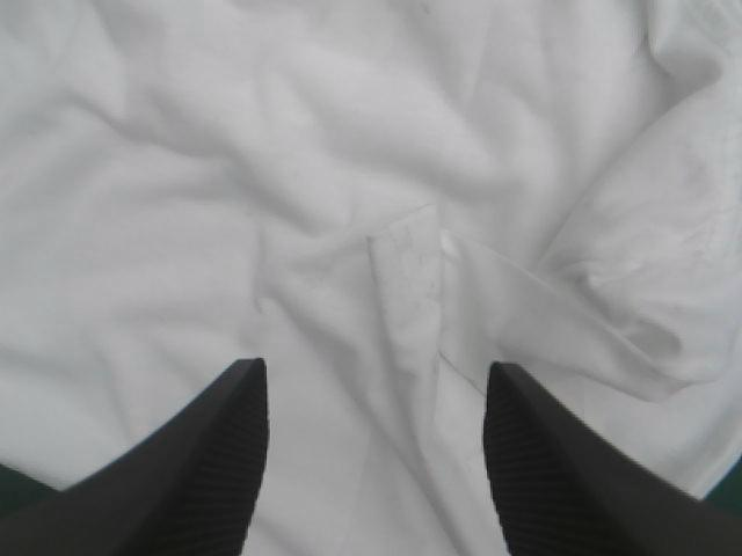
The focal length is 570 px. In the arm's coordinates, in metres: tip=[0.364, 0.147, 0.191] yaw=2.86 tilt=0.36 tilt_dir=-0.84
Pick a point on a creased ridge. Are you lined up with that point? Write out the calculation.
Creased ridge: pixel (406, 266)
Going straight down, the gripper lands at: (452, 296)
Offset right in the picture ≈ -0.017 m
Offset up in the picture ≈ 0.010 m
Picture right, in the arm's axes = (cos(yaw), sin(yaw)) = (cos(2.86), sin(2.86)) = (-0.961, 0.278)
Picture up, in the arm's axes = (-sin(yaw), cos(yaw)) = (-0.278, -0.961)
Move = offset right × picture right + offset up × picture up = -0.017 × (-0.961, 0.278) + 0.010 × (-0.278, -0.961) = (0.014, -0.014) m
Target = tip + move = (0.364, 0.147) + (0.014, -0.014) = (0.378, 0.133) m
Distance to move = √(0.014² + (-0.014)²) = 0.01980 m
Lined up (within 0.02 m)? 0.01980 < 0.02, so yes
